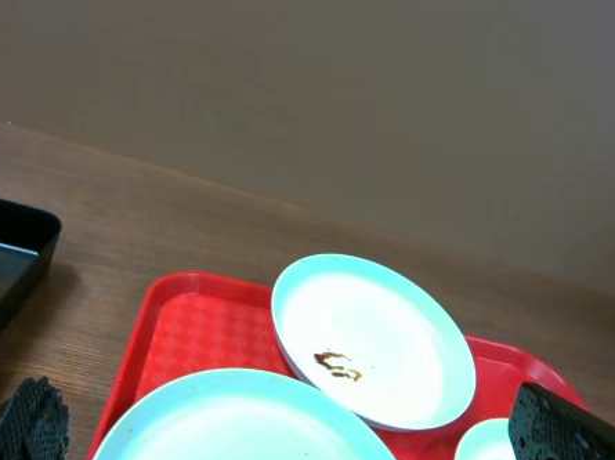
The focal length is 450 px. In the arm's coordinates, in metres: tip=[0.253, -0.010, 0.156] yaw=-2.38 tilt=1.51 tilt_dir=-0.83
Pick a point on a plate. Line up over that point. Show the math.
Plate: pixel (237, 434)
Going straight down, the gripper lands: below the image
Gap right in the image ≈ 0.020 m
Gap up in the image ≈ 0.118 m
Image right, in the arm's axes = (cos(yaw), sin(yaw)) = (cos(-2.38), sin(-2.38)) = (-0.724, -0.690)
Image up, in the arm's axes = (-sin(yaw), cos(yaw)) = (0.690, -0.724)
Move = gap right × image right + gap up × image up = 0.020 × (-0.724, -0.690) + 0.118 × (0.690, -0.724) = (0.067, -0.099) m
New position = tip + move = (0.253, -0.010) + (0.067, -0.099) = (0.320, -0.109) m
Length of the move = √(0.067² + (-0.099)²) = 0.120 m
Lined up to begin with (within 0.02 m)? 0.120 ≥ 0.02, so no
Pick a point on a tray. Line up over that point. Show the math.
Tray: pixel (202, 326)
Going straight down, the gripper lands: below the image
Gap right in the image ≈ -0.017 m
Gap up in the image ≈ 0.214 m
Image right, in the arm's axes = (cos(yaw), sin(yaw)) = (cos(-2.38), sin(-2.38)) = (-0.724, -0.690)
Image up, in the arm's axes = (-sin(yaw), cos(yaw)) = (0.690, -0.724)
Move = gap right × image right + gap up × image up = -0.017 × (-0.724, -0.690) + 0.214 × (0.690, -0.724) = (0.160, -0.143) m
New position = tip + move = (0.253, -0.010) + (0.160, -0.143) = (0.413, -0.153) m
Length of the move = √(0.160² + (-0.143)²) = 0.215 m
Lined up to begin with (within 0.02 m)? 0.215 ≥ 0.02, so no
